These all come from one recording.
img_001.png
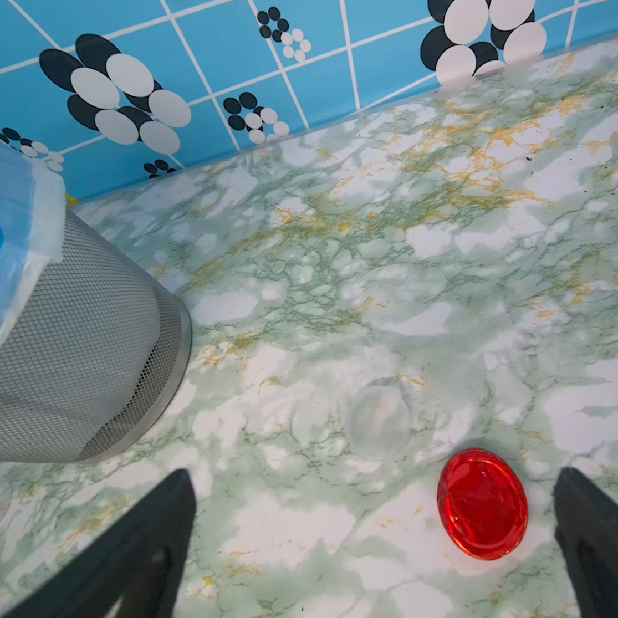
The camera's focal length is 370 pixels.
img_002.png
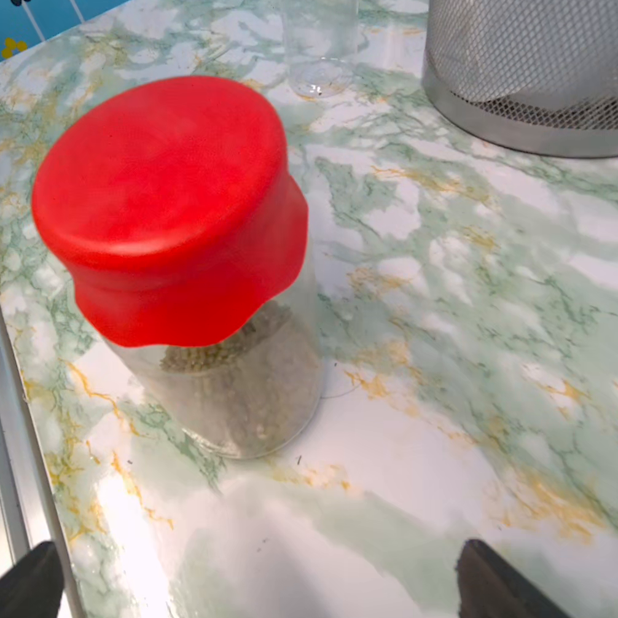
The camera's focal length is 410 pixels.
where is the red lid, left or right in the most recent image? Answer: left
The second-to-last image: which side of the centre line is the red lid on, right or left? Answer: right
